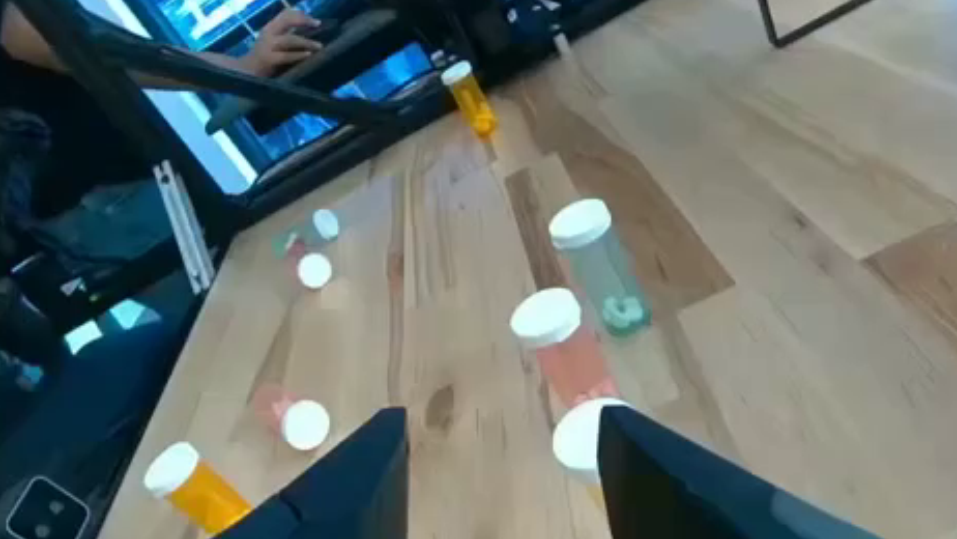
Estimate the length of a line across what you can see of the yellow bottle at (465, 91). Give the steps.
Physical span ≈ 6.7 cm
Edge pixels: (452, 65), (487, 135)
Span in pixels = √((487 - 452)² + (135 - 65)²) = 78 px
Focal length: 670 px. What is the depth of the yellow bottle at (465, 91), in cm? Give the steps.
Distance from the camera = focal length × physical span / span in pixels = 670 × 6.7 / 78 = 57.6 cm
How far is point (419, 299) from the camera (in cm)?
43.6
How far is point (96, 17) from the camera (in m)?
0.640
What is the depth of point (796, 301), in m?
0.274
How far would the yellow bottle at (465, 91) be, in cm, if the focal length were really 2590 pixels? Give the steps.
Distance from the camera = focal length × physical span / span in pixels = 2590 × 6.7 / 78 = 222.5 cm
